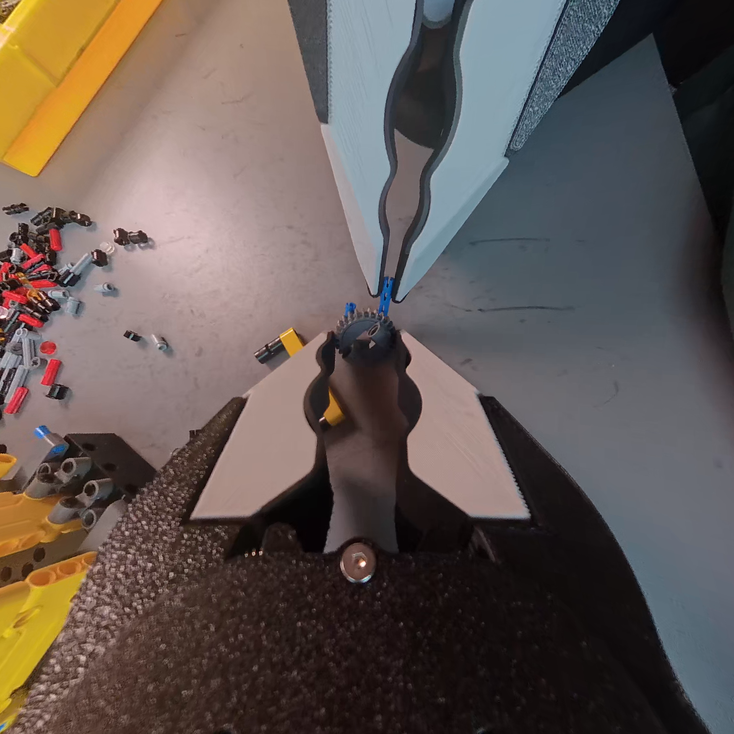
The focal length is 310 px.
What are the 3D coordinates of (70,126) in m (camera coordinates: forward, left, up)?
(0.227, 0.219, 0.177)

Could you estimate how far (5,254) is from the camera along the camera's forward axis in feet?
0.678

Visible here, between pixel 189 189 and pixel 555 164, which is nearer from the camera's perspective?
pixel 555 164

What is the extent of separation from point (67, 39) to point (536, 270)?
321 mm

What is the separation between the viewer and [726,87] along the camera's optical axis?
14.8 cm

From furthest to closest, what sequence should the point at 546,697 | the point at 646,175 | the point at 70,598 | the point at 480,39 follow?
the point at 646,175, the point at 70,598, the point at 480,39, the point at 546,697

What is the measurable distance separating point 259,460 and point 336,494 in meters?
0.081

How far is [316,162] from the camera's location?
18.7cm

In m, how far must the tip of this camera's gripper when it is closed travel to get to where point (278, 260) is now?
0.074

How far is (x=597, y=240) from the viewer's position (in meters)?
0.149

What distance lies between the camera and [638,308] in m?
0.139

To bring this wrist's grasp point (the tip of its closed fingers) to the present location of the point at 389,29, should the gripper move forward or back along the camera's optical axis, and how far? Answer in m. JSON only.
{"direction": "back", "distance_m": 0.066}

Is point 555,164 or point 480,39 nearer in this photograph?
point 480,39

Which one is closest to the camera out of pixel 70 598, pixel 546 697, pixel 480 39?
pixel 546 697

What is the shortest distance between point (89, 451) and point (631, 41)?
34.2 centimetres

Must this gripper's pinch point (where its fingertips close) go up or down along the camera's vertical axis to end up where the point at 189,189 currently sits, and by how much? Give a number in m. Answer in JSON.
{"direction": "up", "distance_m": 0.101}

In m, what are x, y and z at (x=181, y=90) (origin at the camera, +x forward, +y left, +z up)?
(0.220, 0.133, 0.198)

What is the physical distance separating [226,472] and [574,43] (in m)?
0.146

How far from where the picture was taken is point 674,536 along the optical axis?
12.0 centimetres

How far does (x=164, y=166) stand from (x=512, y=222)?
0.739ft

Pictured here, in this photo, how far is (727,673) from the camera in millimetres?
109

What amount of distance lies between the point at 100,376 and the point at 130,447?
0.049 metres

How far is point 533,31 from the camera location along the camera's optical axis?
84 millimetres

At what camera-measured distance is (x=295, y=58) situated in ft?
0.680

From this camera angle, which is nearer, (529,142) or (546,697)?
(546,697)

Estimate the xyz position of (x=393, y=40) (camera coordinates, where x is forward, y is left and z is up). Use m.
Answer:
(0.087, -0.007, 0.093)

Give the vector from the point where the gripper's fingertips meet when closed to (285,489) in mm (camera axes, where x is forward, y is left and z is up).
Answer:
(-85, 18, -41)
